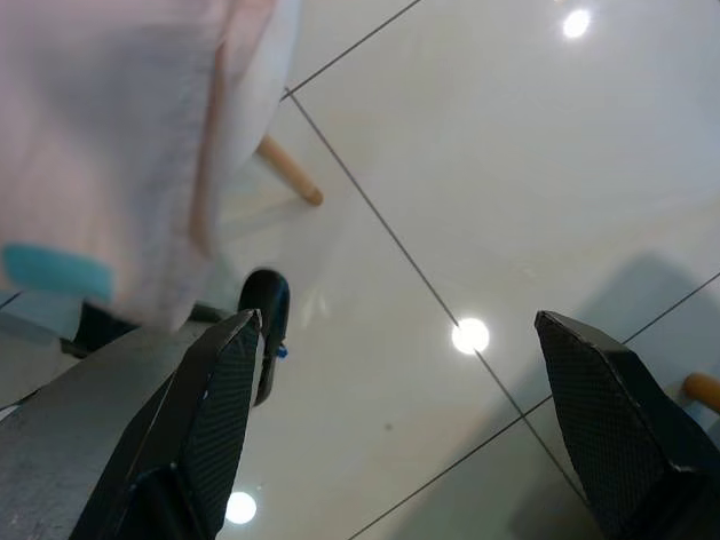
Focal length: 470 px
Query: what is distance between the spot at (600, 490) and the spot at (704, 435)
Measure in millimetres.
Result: Somewhere around 21 millimetres.
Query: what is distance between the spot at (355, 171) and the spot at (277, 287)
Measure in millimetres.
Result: Somewhere around 190 millimetres.
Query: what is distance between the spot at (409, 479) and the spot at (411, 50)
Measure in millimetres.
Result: Somewhere around 589 millimetres.
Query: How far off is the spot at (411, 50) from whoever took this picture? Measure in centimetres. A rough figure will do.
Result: The depth is 63 centimetres.
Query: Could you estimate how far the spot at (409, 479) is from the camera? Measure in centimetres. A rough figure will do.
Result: I'd say 64 centimetres.
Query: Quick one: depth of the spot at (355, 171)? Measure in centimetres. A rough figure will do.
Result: Roughly 63 centimetres from the viewpoint.
